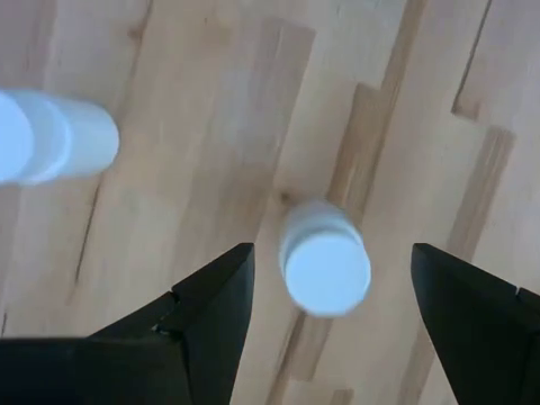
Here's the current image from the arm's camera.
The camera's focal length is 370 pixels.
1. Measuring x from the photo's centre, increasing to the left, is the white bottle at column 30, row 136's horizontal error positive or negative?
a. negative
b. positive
b.
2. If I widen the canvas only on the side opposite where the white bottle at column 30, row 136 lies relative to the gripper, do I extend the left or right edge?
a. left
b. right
b.
